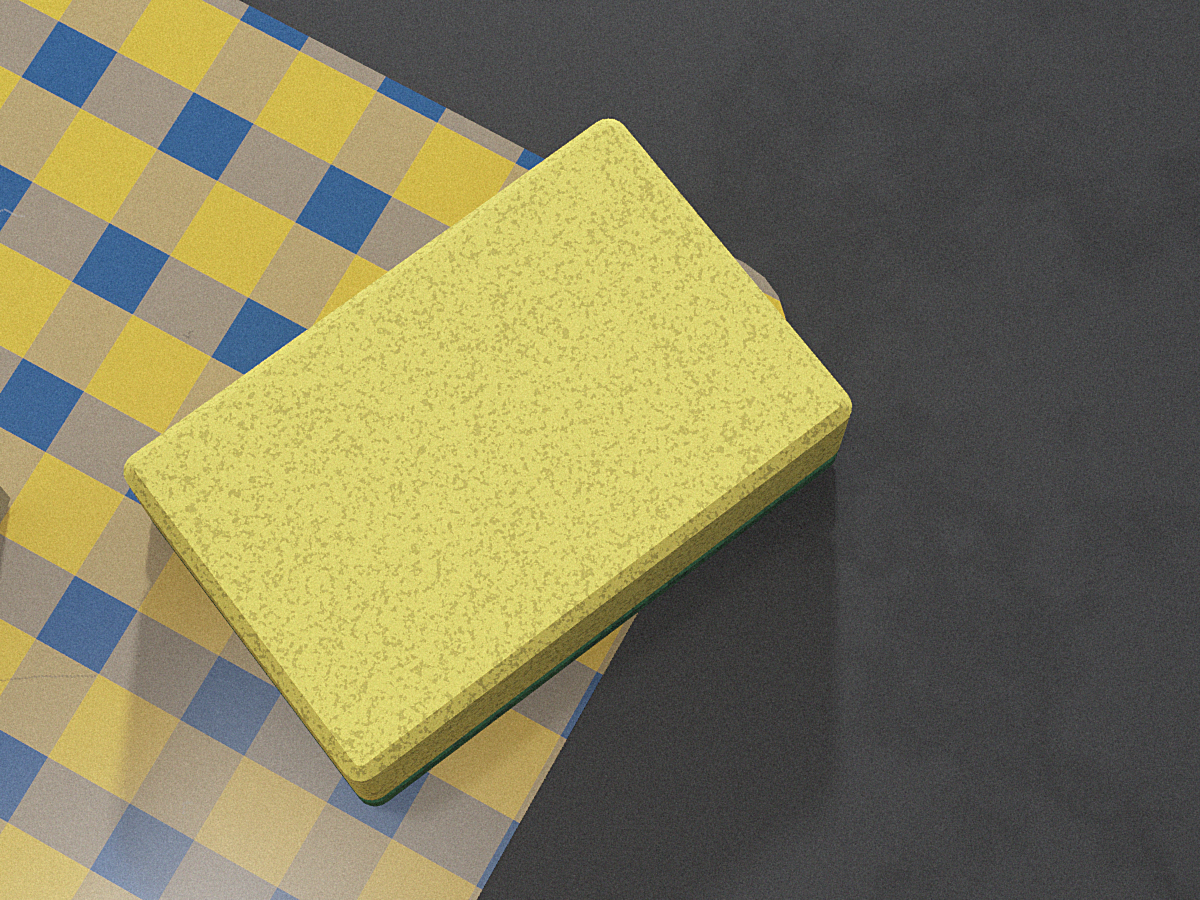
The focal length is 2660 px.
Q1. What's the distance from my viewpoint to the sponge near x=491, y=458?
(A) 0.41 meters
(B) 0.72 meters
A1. (A)

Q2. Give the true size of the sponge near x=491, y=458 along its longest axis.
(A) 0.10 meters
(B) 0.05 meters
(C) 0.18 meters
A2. (A)

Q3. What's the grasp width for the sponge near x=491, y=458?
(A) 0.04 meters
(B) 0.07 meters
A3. (B)

